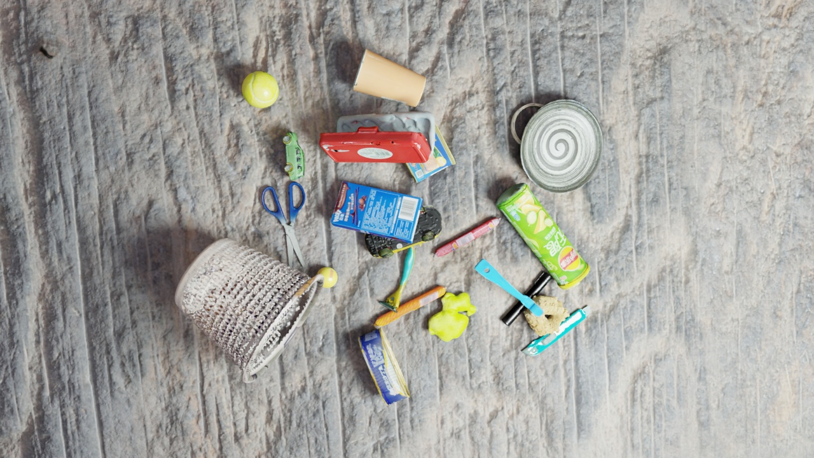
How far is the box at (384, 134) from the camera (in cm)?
105.0
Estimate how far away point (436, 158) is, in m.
1.072
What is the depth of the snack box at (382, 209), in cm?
109.2
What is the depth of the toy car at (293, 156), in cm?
108.8
